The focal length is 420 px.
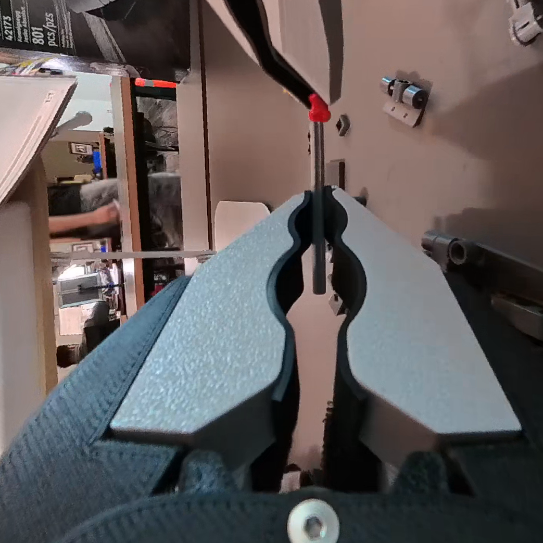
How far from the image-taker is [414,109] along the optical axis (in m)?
0.158

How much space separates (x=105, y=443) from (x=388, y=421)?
0.043m

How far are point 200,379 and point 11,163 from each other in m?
0.267

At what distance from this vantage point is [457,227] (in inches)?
5.80

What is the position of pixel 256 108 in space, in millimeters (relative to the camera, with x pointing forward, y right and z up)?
(325, -10, 130)

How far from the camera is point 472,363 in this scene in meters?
0.072

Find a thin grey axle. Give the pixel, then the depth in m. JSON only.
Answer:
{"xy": [318, 165], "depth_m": 0.130}

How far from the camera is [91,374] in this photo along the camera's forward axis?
0.078 metres

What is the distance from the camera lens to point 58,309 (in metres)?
3.521

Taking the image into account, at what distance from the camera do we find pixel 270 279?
94 mm

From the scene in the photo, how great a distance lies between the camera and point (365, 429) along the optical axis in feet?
0.236

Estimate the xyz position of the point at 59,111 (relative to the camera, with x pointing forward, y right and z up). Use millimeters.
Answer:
(274, -131, 102)

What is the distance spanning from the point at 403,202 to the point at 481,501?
0.138 meters

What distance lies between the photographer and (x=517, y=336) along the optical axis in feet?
0.248
